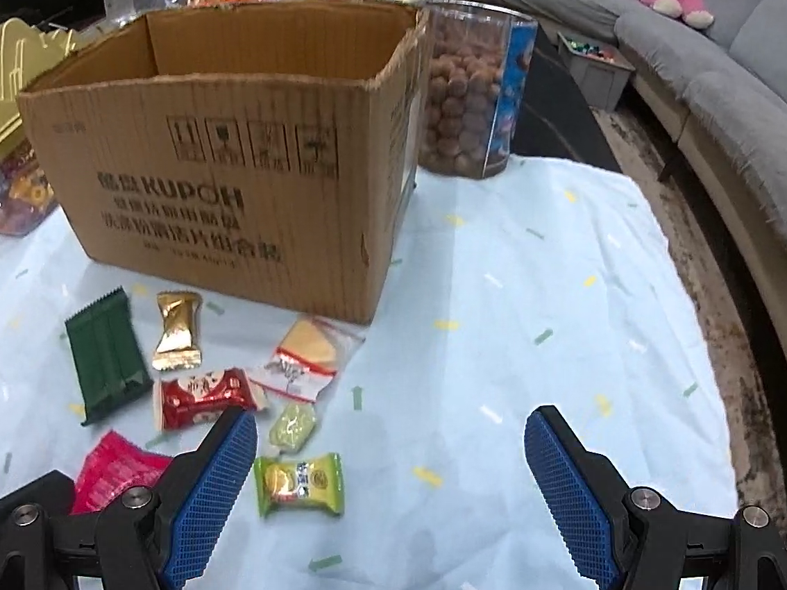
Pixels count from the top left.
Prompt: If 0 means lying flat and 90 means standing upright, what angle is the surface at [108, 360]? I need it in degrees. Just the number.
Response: 3

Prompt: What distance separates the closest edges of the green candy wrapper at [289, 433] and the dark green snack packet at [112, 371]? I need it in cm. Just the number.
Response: 7.5

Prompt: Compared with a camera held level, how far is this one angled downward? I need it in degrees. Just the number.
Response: 51

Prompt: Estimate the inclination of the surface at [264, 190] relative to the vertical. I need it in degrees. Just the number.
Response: 1

